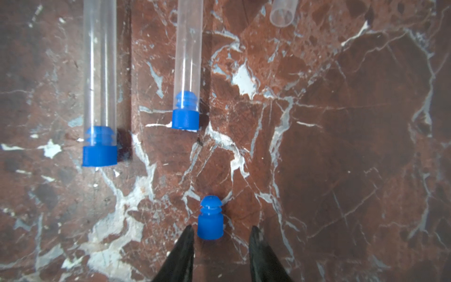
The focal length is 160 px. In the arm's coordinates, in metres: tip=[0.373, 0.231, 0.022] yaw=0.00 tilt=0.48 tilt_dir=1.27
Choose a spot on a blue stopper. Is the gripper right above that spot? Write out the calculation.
Blue stopper: pixel (210, 220)
Where the gripper would land: (221, 232)
Error right in the picture ≈ -0.007 m
Error up in the picture ≈ 0.007 m
Picture right, in the arm's axes = (cos(yaw), sin(yaw)) = (cos(0.00), sin(0.00)) = (1.000, 0.000)
Picture up, in the arm's axes = (-sin(yaw), cos(yaw)) = (0.000, 1.000)
Move = error right · picture right + error up · picture up = -0.007 · (1.000, 0.000) + 0.007 · (0.000, 1.000) = (-0.007, 0.007) m
Target = tip + move = (0.373, 0.231) + (-0.007, 0.007) = (0.366, 0.238) m
Distance to move = √((-0.007)² + 0.007²) = 0.010 m
Lined up (within 0.02 m)? 0.010 < 0.02, so yes
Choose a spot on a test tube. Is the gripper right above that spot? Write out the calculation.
Test tube: pixel (99, 10)
Where the gripper would land: (221, 232)
Error right in the picture ≈ -0.073 m
Error up in the picture ≈ 0.122 m
Picture right, in the arm's axes = (cos(yaw), sin(yaw)) = (cos(0.00), sin(0.00)) = (1.000, 0.000)
Picture up, in the arm's axes = (-sin(yaw), cos(yaw)) = (0.000, 1.000)
Move = error right · picture right + error up · picture up = -0.073 · (1.000, 0.000) + 0.122 · (0.000, 1.000) = (-0.073, 0.122) m
Target = tip + move = (0.373, 0.231) + (-0.073, 0.122) = (0.300, 0.353) m
Distance to move = √((-0.073)² + 0.122²) = 0.142 m
Lined up (within 0.02 m)? 0.142 ≥ 0.02, so no
